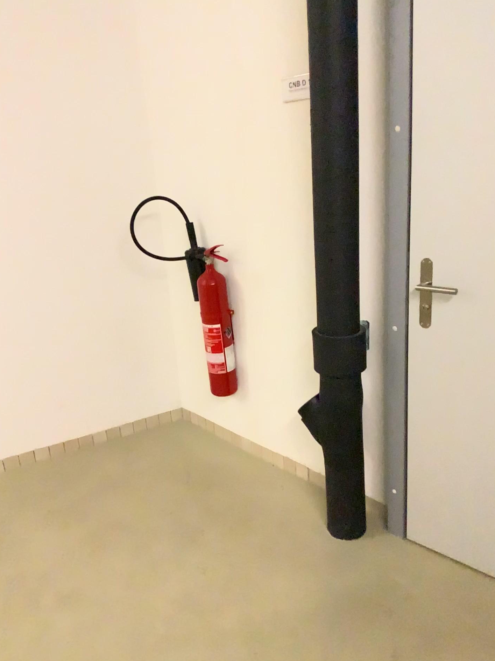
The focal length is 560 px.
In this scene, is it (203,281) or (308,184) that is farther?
(203,281)

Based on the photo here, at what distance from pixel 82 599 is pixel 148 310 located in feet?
4.79

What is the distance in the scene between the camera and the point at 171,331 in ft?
10.0

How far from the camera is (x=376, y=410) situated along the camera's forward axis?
7.13 ft

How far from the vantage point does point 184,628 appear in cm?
183

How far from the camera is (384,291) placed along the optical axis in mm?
1981

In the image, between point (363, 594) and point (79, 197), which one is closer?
point (363, 594)

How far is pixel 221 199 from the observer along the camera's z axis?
2508 millimetres

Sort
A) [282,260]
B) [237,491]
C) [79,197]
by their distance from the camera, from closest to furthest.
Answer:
[282,260] → [237,491] → [79,197]

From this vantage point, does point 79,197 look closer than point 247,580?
No

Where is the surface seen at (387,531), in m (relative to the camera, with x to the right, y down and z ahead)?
(0.54, 0.78, 2.19)

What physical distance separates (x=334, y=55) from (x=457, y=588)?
1.77 meters

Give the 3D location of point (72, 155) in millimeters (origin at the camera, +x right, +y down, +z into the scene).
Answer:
(-836, -834, 2639)

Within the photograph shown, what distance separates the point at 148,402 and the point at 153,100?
5.22 feet

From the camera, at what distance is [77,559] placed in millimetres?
2178

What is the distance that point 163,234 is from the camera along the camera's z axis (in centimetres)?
290

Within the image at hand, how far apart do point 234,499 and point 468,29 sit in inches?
76.7

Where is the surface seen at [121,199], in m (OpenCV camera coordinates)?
(-0.64, -0.66, 2.81)

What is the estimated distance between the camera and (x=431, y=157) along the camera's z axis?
1658 millimetres

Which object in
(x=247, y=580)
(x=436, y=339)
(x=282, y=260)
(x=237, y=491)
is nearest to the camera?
(x=436, y=339)

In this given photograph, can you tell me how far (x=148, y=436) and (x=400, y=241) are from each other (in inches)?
73.4

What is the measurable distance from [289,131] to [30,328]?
1.56 metres

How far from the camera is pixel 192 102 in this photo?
2473 millimetres
